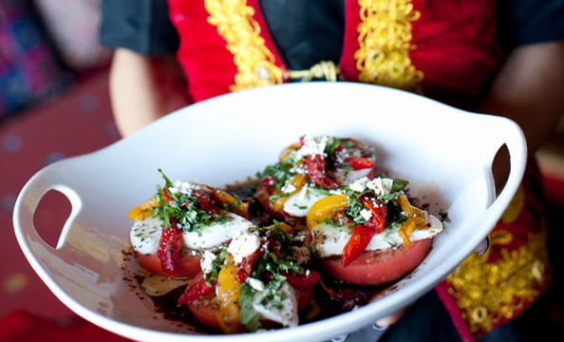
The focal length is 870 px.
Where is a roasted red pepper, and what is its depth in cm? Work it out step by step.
Position in the image: (365, 229)
Edge pixels: (345, 265), (381, 200)
Size in pixels = √((381 - 345)² + (265 - 200)²) = 74 px
True size ≈ 4.8 cm
Distance from the camera = focal length × true size / size in pixels = 870 × 4.8 / 74 = 56.4 cm
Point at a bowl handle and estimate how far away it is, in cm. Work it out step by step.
Position in the image: (515, 161)
Edge pixels: (493, 226), (512, 121)
Size in pixels = √((512 - 493)² + (226 - 121)²) = 107 px
True size ≈ 6.8 cm
Distance from the camera = focal length × true size / size in pixels = 870 × 6.8 / 107 = 55.3 cm
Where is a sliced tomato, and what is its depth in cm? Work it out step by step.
Position in the image: (378, 264)
Edge pixels: (323, 273), (427, 253)
Size in pixels = √((427 - 323)² + (273 - 253)²) = 106 px
True size ≈ 6.9 cm
Distance from the camera = focal length × true size / size in pixels = 870 × 6.9 / 106 = 56.6 cm
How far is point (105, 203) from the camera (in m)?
0.648
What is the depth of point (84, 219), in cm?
62.3
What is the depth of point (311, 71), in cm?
72.5
